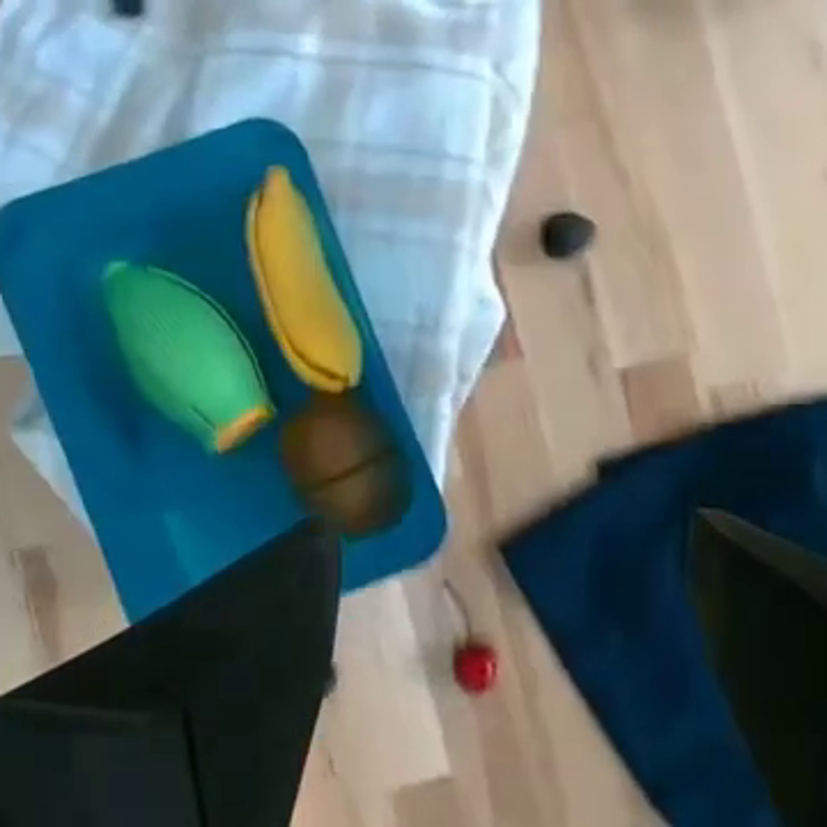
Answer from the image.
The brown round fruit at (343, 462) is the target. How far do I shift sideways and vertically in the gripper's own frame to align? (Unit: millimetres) 56 millimetres left, then 69 millimetres down.
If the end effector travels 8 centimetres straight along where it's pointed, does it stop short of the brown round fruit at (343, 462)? Yep.
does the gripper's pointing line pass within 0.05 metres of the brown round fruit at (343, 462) Nope.
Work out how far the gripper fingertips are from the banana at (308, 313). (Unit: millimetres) Approx. 227 millimetres.
